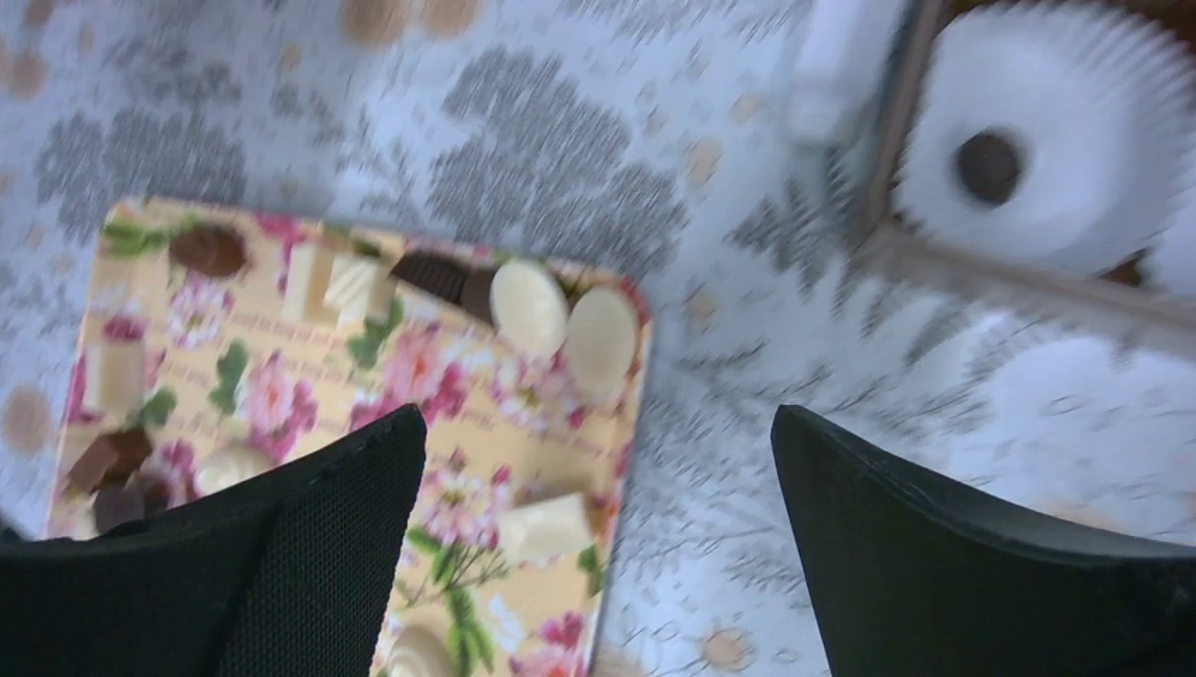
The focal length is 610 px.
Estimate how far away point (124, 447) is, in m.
0.30
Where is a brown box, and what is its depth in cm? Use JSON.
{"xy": [1114, 309], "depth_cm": 16.3}
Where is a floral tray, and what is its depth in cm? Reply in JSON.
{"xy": [260, 380], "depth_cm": 29.3}
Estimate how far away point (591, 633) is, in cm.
24.1
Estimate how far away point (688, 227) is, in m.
0.24
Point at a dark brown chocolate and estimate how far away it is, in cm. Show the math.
Pixel: (429, 271)
Edges: (401, 259), (463, 286)
Size in pixels = √((463 - 401)² + (286 - 259)²) = 68 px
Actual size ≈ 2.9 cm
Distance = focal length × actual size / size in pixels = 610 × 2.9 / 68 = 26.0 cm
